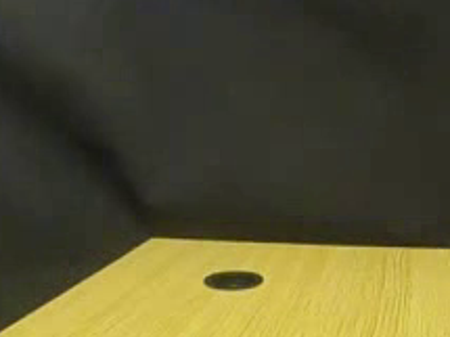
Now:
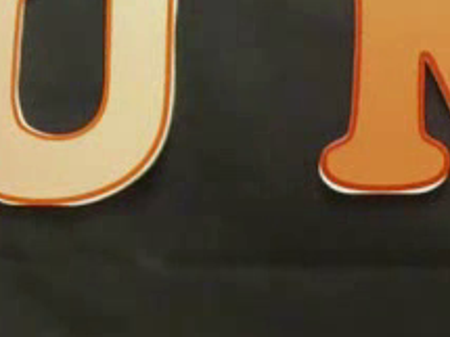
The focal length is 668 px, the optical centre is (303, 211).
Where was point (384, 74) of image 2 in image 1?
out of view
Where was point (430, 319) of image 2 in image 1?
out of view
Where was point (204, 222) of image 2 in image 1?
out of view
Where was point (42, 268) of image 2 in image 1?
out of view
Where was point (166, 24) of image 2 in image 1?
out of view
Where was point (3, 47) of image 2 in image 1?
out of view
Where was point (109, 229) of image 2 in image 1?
out of view
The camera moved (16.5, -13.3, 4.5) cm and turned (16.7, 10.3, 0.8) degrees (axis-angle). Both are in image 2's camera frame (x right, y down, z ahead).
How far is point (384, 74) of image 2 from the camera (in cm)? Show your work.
Same point in image 1: out of view, so can't triangulate
Estimated depth: about 62.0 cm
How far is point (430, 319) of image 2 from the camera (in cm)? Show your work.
Same point in image 1: out of view, so can't triangulate
Estimated depth: about 62.3 cm
